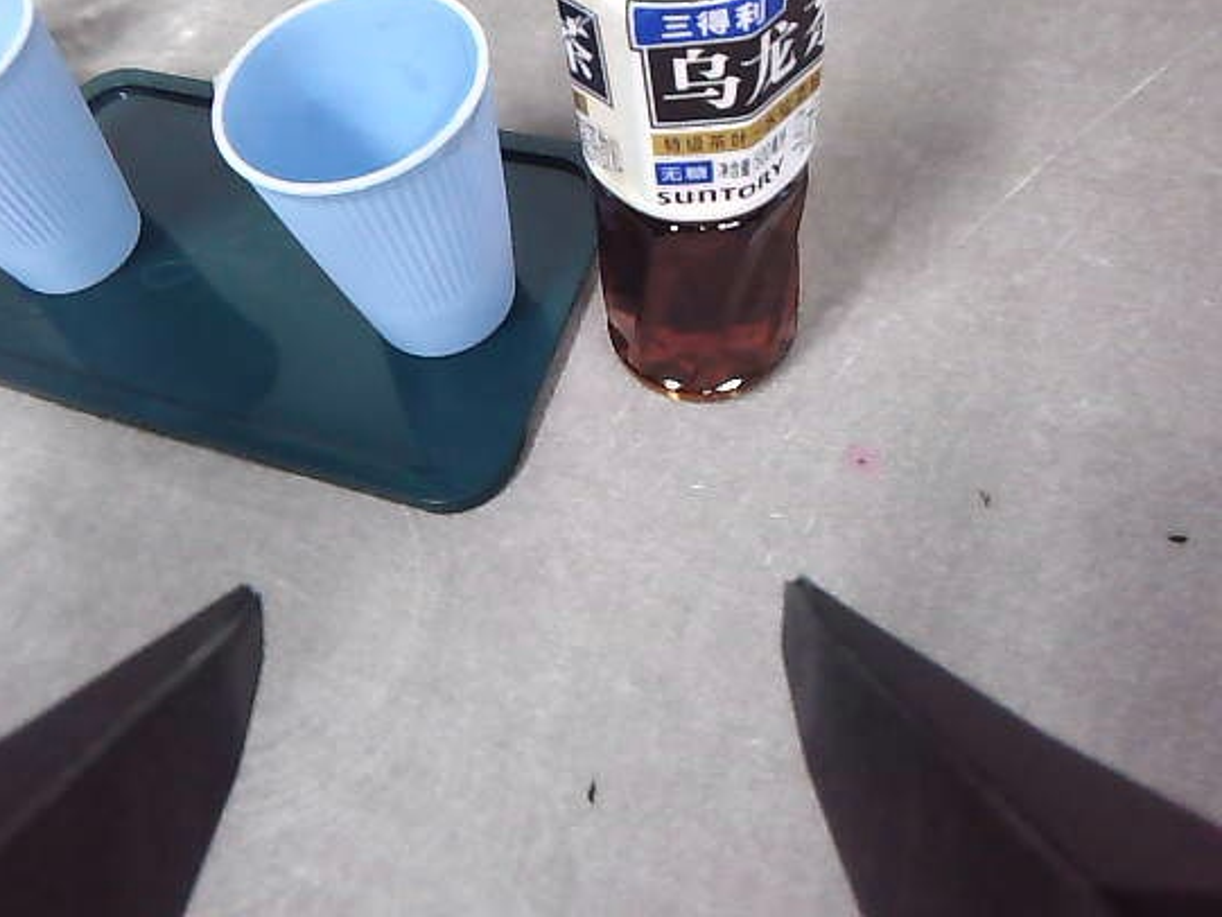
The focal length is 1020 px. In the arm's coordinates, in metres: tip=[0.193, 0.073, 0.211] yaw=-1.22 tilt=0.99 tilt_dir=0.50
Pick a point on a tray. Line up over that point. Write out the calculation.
Tray: pixel (220, 342)
Where the gripper would land: (673, 871)
Offset right in the image ≈ -0.154 m
Offset up in the image ≈ 0.182 m
Image right, in the arm's axes = (cos(yaw), sin(yaw)) = (cos(-1.22), sin(-1.22)) = (0.344, -0.939)
Image up, in the arm's axes = (-sin(yaw), cos(yaw)) = (0.939, 0.344)
Move = offset right × image right + offset up × image up = -0.154 × (0.344, -0.939) + 0.182 × (0.939, 0.344) = (0.118, 0.207) m
Target = tip + move = (0.193, 0.073) + (0.118, 0.207) = (0.311, 0.280) m
Distance to move = √(0.118² + 0.207²) = 0.238 m
Lined up before the move (within 0.02 m)? 0.238 ≥ 0.02, so no
